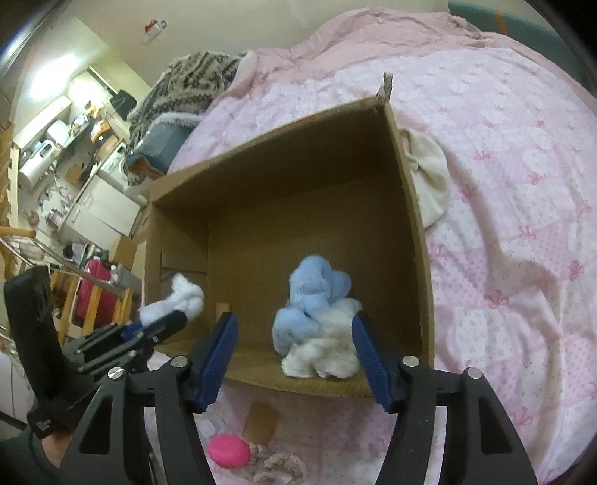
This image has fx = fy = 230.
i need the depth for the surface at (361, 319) 10.4 centimeters
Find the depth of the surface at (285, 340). 17.6 centimeters
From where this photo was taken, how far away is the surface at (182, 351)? 21.8 centimeters
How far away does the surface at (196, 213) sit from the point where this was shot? 29.5 centimeters
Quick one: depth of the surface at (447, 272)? 19.8 centimeters
